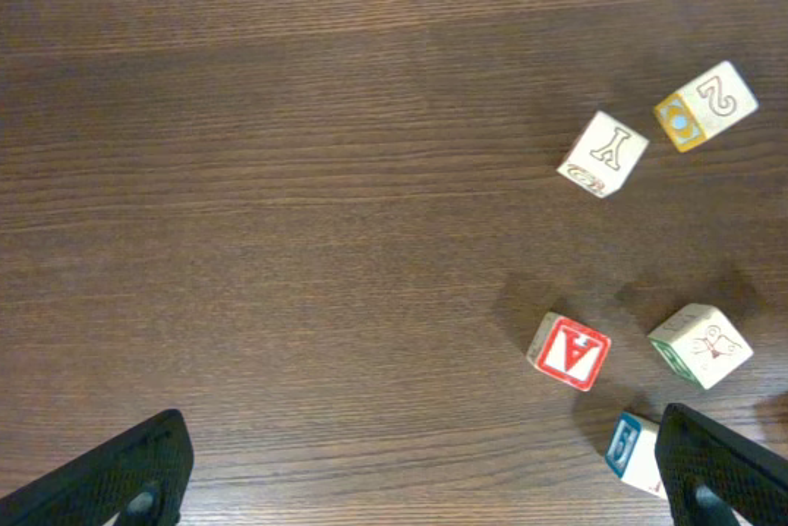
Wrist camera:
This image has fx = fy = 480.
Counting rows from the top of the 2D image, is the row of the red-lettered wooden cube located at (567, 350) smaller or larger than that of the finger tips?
Smaller.

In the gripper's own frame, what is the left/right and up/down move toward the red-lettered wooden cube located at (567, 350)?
7.2 centimetres to the right, then 7.3 centimetres down.

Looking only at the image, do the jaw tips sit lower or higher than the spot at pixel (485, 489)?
Higher.

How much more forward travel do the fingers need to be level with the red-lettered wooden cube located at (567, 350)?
12.7 centimetres.

